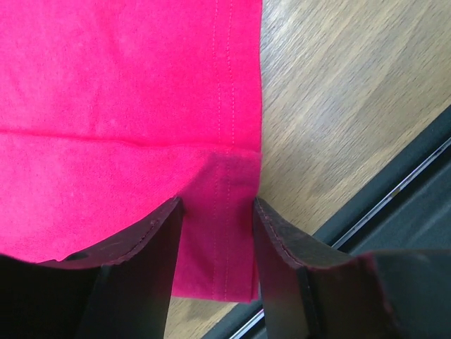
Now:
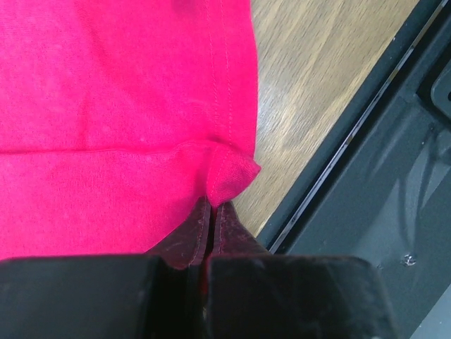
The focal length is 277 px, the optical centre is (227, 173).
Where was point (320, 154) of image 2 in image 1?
[352, 205]
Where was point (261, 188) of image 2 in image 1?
hidden
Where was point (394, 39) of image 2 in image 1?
out of view
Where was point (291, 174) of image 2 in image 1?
[315, 220]
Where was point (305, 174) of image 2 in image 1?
[331, 223]
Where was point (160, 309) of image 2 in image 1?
on the gripper
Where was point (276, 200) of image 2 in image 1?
hidden
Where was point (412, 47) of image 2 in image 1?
out of view
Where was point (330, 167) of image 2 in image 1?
[362, 221]
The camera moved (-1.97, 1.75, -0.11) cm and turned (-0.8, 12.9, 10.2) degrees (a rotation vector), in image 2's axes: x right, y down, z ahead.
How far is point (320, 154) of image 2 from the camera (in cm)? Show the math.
Match in image 1: (352, 205)
Lens distortion: small
Corrected for the turn = (352, 205) rotated by (0.8, -12.9, -10.2) degrees = (286, 183)
Disparity in x = 286 - 320 = -34 px
Pixels from centre = 286 - 227 = 59 px
Depth = (focal length × move right - pixels from centre × move ahead) / disparity = (277 × (-1.97) - 59 × (-0.11)) / (-34) = (-545.69 - (-6.49)) / (-34) = -539.2 / (-34) = 15.9 cm
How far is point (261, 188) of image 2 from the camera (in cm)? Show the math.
Match in image 1: hidden, so can't triangulate
Depth by eye ≈ 15.7 cm
